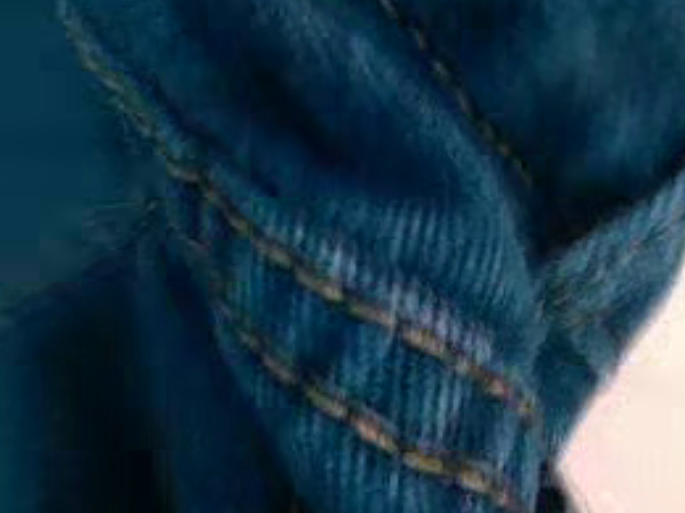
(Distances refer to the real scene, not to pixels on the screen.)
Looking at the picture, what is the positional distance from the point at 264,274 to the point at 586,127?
32 millimetres

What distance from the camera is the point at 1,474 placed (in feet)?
0.368

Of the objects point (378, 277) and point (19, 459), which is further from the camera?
point (19, 459)

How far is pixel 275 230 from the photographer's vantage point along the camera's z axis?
2.95 inches

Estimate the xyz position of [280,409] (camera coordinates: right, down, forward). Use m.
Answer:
(-0.004, 0.011, 0.074)

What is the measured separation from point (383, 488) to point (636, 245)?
3.4cm

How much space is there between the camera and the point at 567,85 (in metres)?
0.087

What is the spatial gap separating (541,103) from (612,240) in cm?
1.3

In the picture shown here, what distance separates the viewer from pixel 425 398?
2.86 inches

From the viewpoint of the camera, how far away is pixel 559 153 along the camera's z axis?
89 millimetres

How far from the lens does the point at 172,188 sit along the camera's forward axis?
8.0 centimetres

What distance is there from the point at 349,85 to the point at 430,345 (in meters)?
0.019

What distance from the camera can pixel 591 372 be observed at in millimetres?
100

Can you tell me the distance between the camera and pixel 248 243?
75mm

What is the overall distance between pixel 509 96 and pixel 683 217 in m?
0.020

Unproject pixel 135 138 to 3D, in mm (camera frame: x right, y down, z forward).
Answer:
(-16, -9, 83)

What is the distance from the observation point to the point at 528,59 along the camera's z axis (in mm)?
85

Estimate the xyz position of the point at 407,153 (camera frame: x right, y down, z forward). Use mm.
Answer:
(5, -7, 77)
